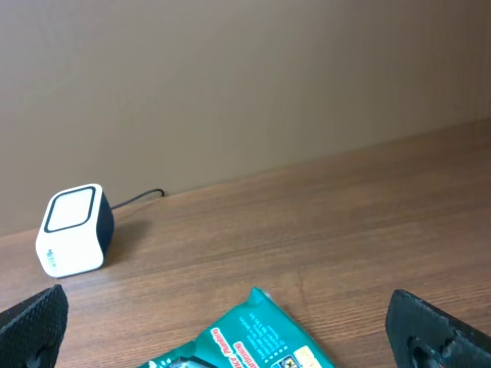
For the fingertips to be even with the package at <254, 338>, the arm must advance 12.0 centimetres.
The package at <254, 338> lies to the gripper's right.
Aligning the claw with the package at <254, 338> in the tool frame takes 2.1 centimetres right and 15.6 centimetres down.
